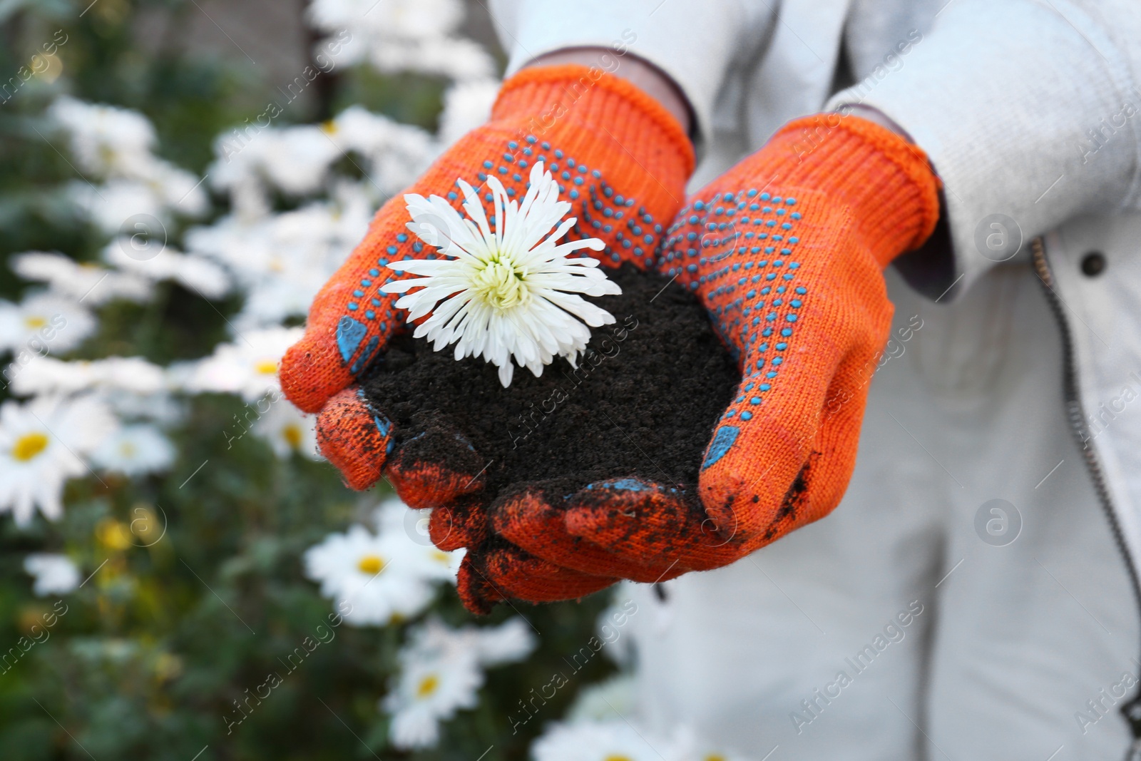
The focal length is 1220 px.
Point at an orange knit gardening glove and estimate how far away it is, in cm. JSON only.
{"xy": [359, 316], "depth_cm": 42.2}
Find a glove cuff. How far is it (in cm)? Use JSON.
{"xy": [599, 121], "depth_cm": 47.3}
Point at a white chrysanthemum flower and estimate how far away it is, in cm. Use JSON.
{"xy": [503, 277], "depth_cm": 42.5}
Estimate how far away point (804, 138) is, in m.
0.460
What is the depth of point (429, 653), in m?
0.644
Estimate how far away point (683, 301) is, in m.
0.450
